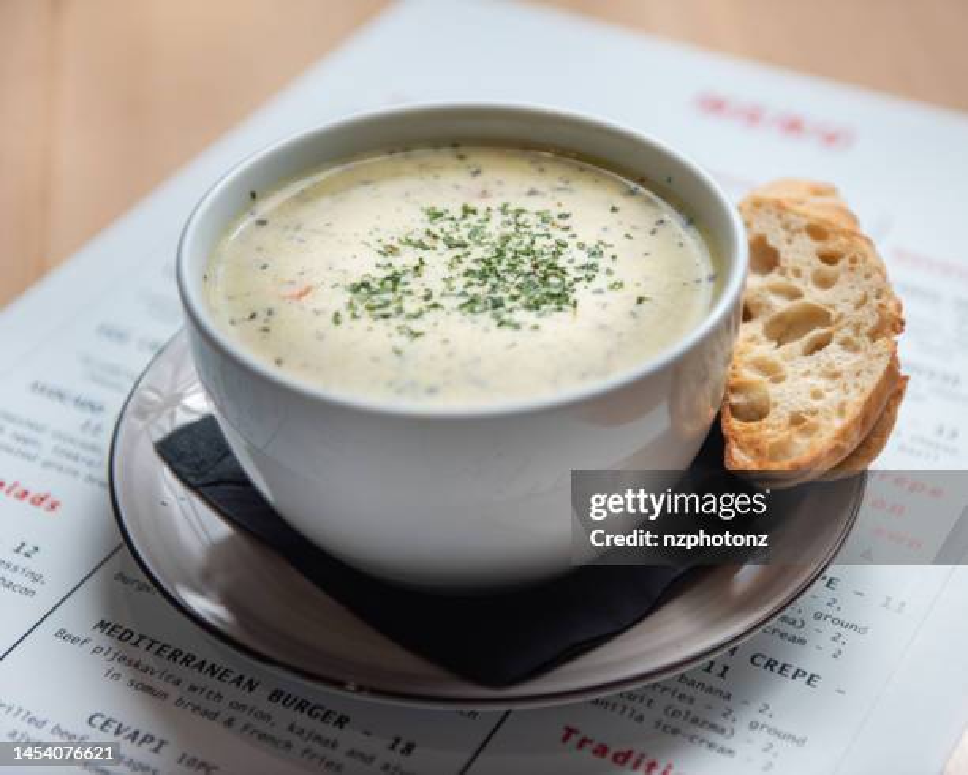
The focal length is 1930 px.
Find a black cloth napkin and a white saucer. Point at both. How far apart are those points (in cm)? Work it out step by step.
Black cloth napkin: at (427, 616), depth ≈ 42.6 cm
White saucer: at (350, 644), depth ≈ 42.0 cm
Offset across the image ≈ 1.8 cm
Depth offset = 42.6 - 42.0 = 0.6 cm
Total distance = √(offset across the image² + depth offset²) = √(1.8² + 0.6²) = 1.9 cm
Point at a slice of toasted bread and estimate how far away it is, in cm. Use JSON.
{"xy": [807, 336], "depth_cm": 48.0}
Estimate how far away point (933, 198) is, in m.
0.624
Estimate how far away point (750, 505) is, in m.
0.456
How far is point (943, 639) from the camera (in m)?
0.454
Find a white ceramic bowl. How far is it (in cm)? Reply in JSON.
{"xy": [457, 454], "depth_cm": 39.7}
